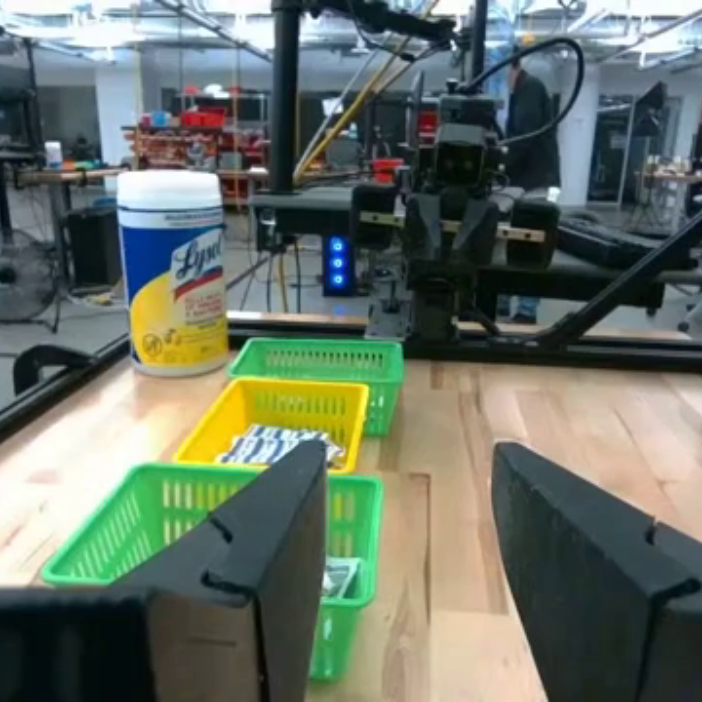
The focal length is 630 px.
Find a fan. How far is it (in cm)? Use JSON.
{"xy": [8, 270], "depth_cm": 358.1}
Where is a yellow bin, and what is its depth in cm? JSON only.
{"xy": [277, 402], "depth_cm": 58.4}
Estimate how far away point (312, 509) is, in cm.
8.8
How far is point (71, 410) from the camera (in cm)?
64.6
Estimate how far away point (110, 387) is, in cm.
71.3
